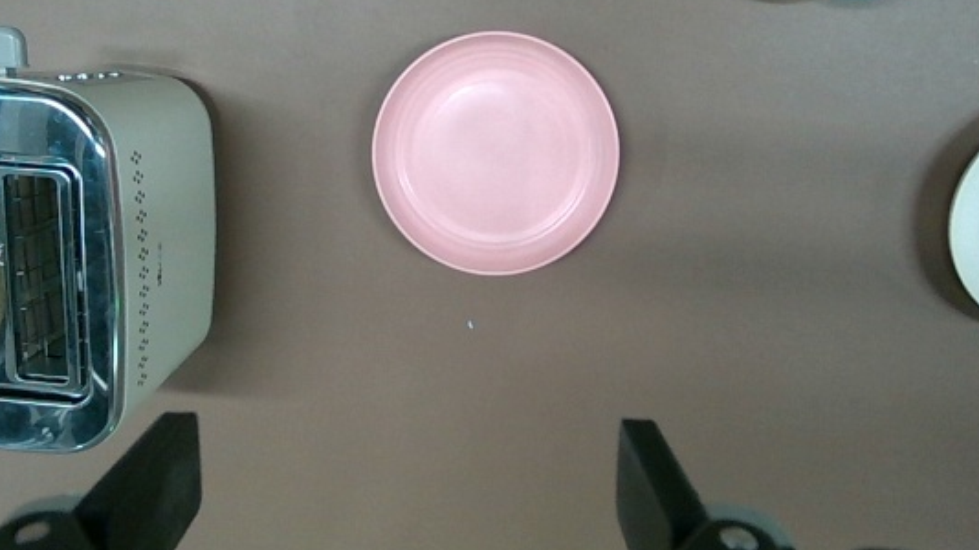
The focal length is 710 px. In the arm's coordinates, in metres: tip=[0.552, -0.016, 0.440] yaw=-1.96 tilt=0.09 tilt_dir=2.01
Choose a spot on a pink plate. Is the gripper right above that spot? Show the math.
Pink plate: pixel (494, 154)
Going straight down, the gripper lands at: (476, 181)
Error right in the image ≈ 0.016 m
Error up in the image ≈ 0.023 m
Image right, in the arm's axes = (cos(yaw), sin(yaw)) = (cos(-1.96), sin(-1.96)) = (-0.379, -0.925)
Image up, in the arm's axes = (-sin(yaw), cos(yaw)) = (0.925, -0.379)
Move = error right × image right + error up × image up = 0.016 × (-0.379, -0.925) + 0.023 × (0.925, -0.379) = (0.015, -0.024) m
Target = tip + move = (0.552, -0.016) + (0.015, -0.024) = (0.567, -0.040) m
Length of the move = √(0.015² + (-0.024)²) = 0.028 m
Lined up (within 0.02 m)? 0.028 ≥ 0.02, so no
